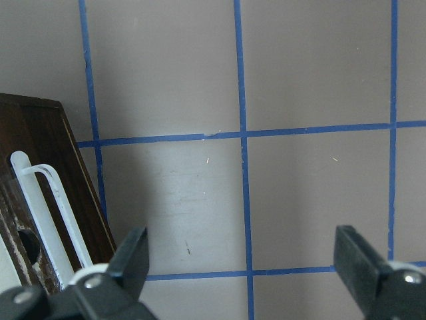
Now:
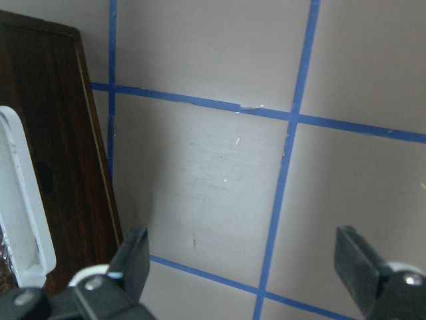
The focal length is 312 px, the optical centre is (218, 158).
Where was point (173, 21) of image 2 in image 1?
[140, 84]
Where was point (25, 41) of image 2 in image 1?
[33, 116]
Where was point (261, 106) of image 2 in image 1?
[219, 131]
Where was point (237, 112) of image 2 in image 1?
[203, 139]
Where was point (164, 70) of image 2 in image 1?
[139, 120]
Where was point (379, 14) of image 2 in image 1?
[279, 59]
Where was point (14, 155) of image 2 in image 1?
[58, 198]
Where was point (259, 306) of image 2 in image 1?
[250, 284]
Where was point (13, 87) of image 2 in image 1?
[34, 151]
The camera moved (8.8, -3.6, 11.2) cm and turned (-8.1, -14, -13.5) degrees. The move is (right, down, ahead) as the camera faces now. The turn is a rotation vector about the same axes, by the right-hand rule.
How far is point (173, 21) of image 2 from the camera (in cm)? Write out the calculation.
In image 1: (140, 84)
Lens distortion: small
With the camera's turn undone = (140, 84) rotated by (8.1, 14, 13.5) degrees = (240, 30)
Parallax in x = 240 - 173 = 67 px
Pixels from centre = 240 - 218 = 22 px
Depth = (focal length * move right - pixels from centre * move ahead) / parallax = (312 * 8.8 - 22 * 11.2) / 67 = (2745.6 - 246.4) / 67 = 2499.2 / 67 = 37.3 cm
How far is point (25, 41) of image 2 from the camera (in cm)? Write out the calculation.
In image 1: (33, 116)
Lens distortion: small
With the camera's turn undone = (33, 116) rotated by (8.1, 14, 13.5) degrees = (138, 45)
Parallax in x = 138 - 25 = 113 px
Pixels from centre = 138 - 218 = -80 px
Depth = (focal length * move right - pixels from centre * move ahead) / parallax = (312 * 8.8 - (-80) * 11.2) / 113 = (2745.6 - (-896)) / 113 = 3641.6 / 113 = 32.2 cm
